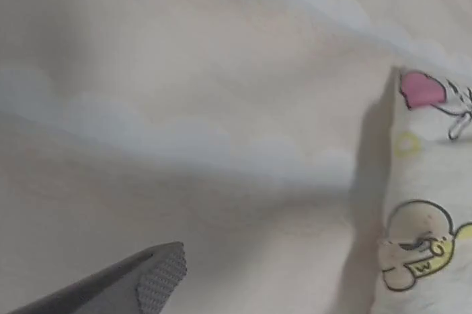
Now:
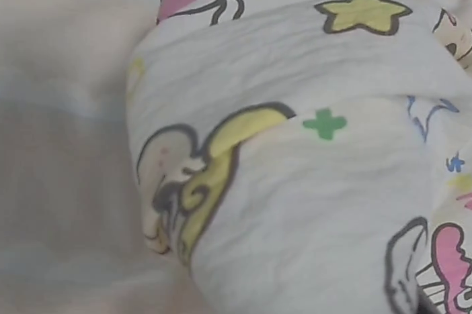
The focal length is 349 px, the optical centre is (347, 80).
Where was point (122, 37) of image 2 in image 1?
[381, 93]
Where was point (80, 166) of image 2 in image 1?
[364, 245]
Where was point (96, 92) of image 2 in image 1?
[370, 159]
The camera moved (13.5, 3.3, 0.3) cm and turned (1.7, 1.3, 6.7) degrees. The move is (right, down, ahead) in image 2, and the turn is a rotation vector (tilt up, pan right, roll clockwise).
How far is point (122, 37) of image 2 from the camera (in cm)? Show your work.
In image 1: (381, 93)
Lens distortion: too large to triangulate
Depth by eye ≈ 16.7 cm
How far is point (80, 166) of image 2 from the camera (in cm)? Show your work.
In image 1: (364, 245)
Lens distortion: too large to triangulate
Depth by eye ≈ 13.4 cm
